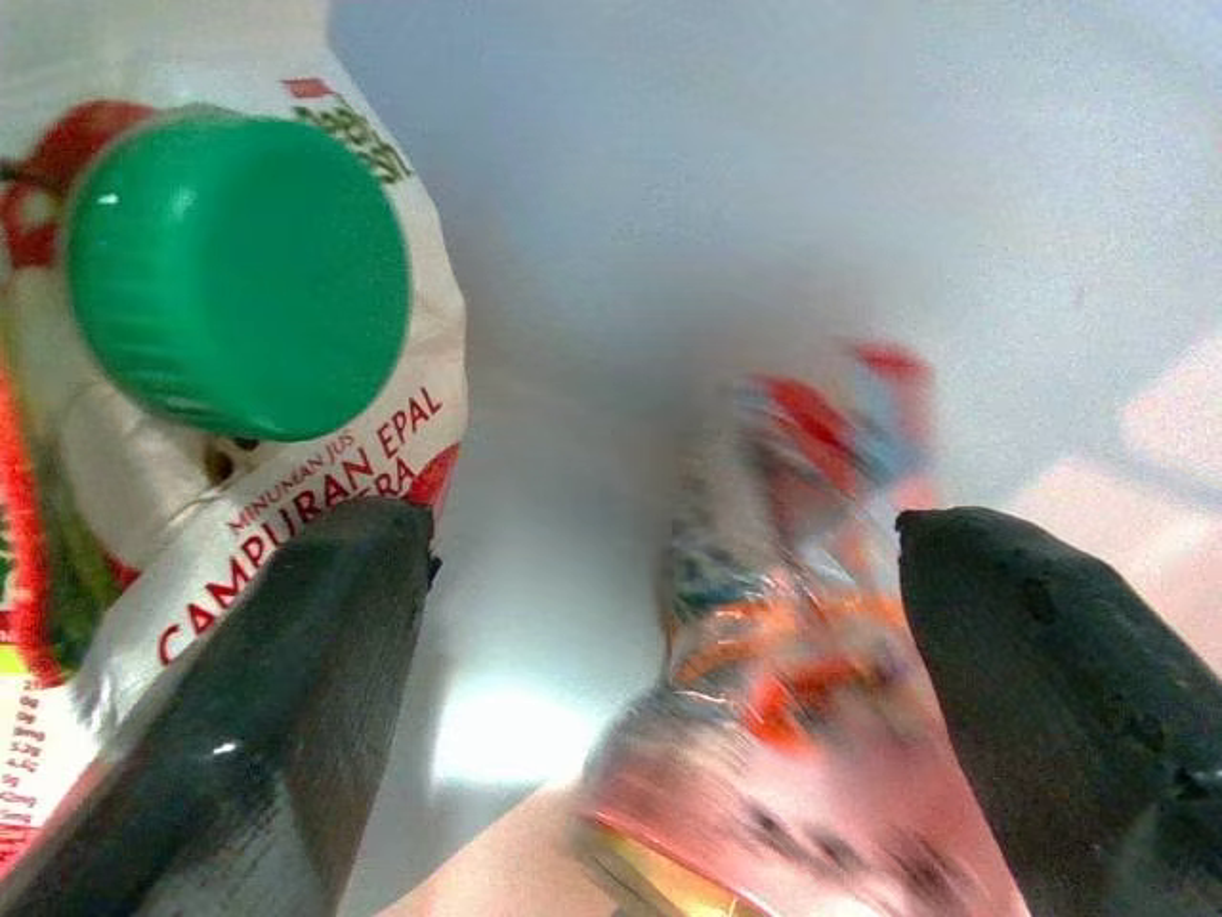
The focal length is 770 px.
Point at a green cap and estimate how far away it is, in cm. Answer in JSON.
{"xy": [235, 256], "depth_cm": 6.5}
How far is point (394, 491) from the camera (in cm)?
11.0
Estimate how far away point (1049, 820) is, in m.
0.07
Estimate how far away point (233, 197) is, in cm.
6.4
